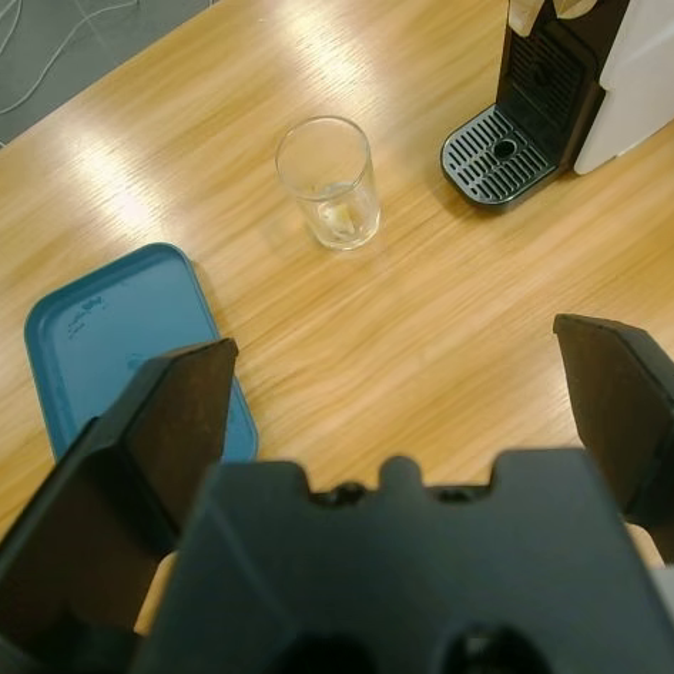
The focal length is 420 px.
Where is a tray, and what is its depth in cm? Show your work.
Location: (116, 349)
Edge pixels: (36, 388), (193, 269)
Size in pixels = sqrt((193 - 36)**2 + (388 - 269)**2) = 197 px
Real size ~ 17.5 cm
Depth = focal length * real size / size in pixels = 420 * 17.5 / 197 = 37.3 cm
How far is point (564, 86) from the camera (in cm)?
29.4
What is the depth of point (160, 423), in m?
0.08
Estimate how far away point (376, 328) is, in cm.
37.0
